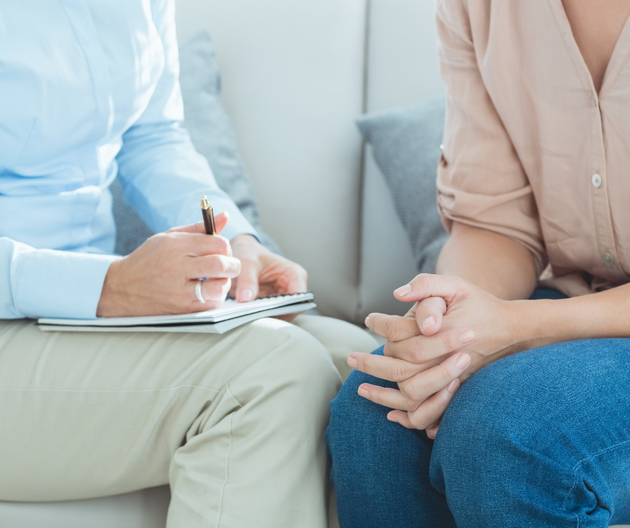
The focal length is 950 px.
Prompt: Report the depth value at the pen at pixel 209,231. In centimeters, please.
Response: 85.5

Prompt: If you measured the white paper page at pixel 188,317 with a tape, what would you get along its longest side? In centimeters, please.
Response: 24.0

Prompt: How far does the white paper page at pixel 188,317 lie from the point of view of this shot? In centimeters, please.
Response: 79.1

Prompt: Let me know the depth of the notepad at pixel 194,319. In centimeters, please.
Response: 78.9

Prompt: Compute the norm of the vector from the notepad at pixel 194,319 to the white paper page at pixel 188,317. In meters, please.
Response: 0.006

